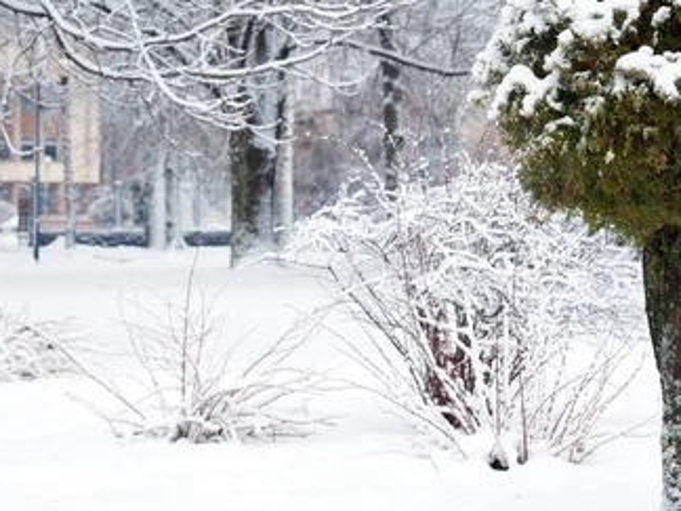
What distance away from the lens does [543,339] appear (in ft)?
21.8

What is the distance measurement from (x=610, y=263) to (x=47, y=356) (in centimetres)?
384

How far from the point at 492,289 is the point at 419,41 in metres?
18.5

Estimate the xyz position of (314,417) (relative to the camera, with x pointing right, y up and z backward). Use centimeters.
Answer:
(-15, -92, -811)

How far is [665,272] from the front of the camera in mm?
4890

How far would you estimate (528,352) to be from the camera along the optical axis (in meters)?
6.64

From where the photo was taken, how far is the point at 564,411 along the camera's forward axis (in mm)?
6394

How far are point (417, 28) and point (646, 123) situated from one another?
20429 millimetres

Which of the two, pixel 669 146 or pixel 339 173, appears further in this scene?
pixel 339 173

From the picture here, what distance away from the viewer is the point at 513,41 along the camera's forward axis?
491cm

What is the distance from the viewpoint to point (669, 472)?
4.95 m

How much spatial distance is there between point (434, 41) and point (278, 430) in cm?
1798

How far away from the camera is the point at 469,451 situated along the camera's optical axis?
6407 mm

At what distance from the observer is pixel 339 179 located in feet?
166

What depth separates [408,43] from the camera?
25.3 meters

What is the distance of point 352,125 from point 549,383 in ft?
108

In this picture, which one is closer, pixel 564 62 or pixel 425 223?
pixel 564 62

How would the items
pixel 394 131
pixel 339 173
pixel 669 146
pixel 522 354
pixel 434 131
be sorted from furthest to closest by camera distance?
pixel 339 173, pixel 434 131, pixel 394 131, pixel 522 354, pixel 669 146

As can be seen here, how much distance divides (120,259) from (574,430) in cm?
2683

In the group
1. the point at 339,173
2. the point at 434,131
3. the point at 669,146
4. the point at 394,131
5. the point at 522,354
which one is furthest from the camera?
the point at 339,173

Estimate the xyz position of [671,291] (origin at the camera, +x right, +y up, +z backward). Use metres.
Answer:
(1.15, -0.12, -4.90)

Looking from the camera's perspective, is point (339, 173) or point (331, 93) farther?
point (339, 173)

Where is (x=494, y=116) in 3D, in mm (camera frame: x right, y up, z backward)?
(545, 489, -4977)
